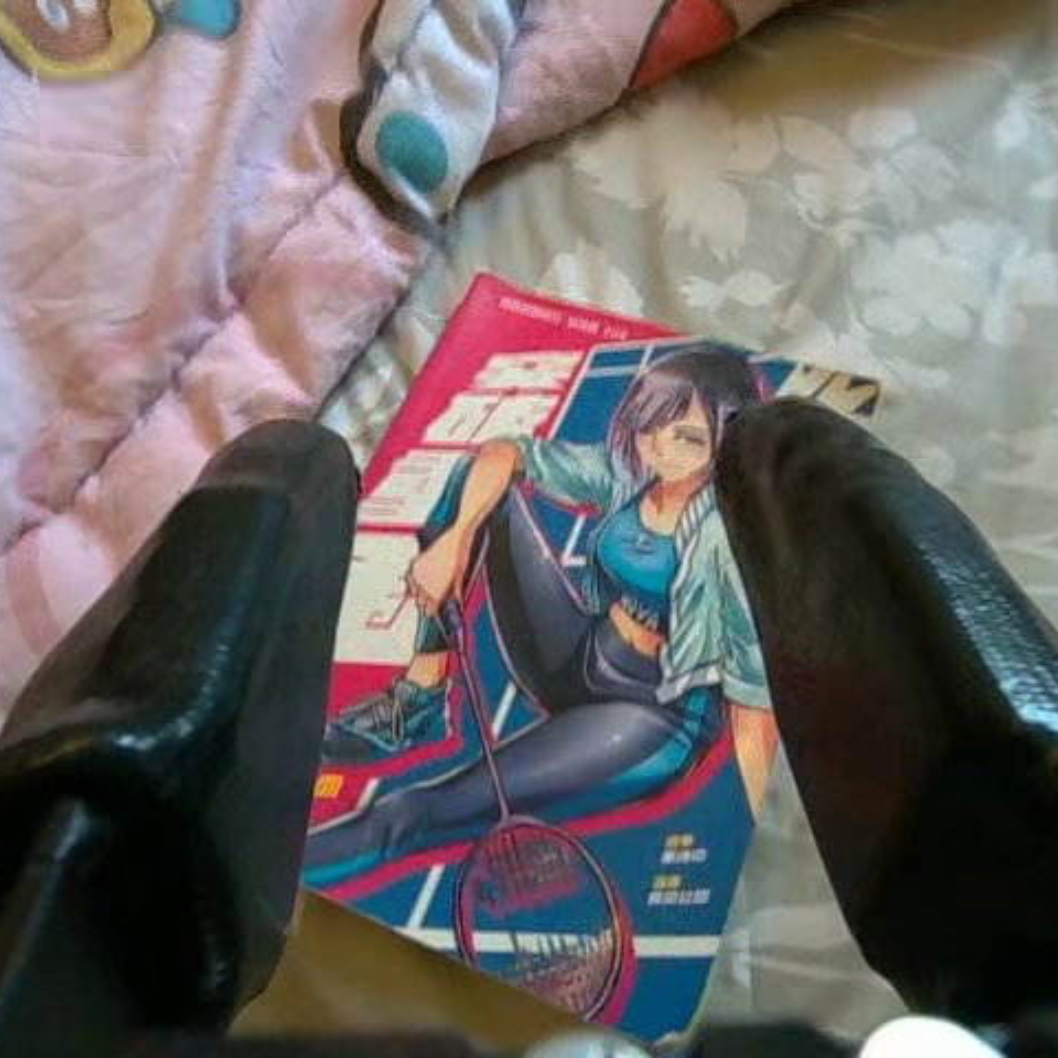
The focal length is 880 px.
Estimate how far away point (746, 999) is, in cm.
21.3
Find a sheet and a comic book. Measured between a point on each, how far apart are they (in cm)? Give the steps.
Sheet: pixel (966, 203), depth ≈ 33.1 cm
Comic book: pixel (549, 743), depth ≈ 23.1 cm
Gap across the image ≈ 24.1 cm
Depth gap = 33.1 − 23.1 = 10.0 cm
Total distance = √(gap across the image² + depth gap²) = √(24.1² + 10.0²) = 26.1 cm
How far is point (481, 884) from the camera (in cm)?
21.6
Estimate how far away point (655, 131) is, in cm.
34.6
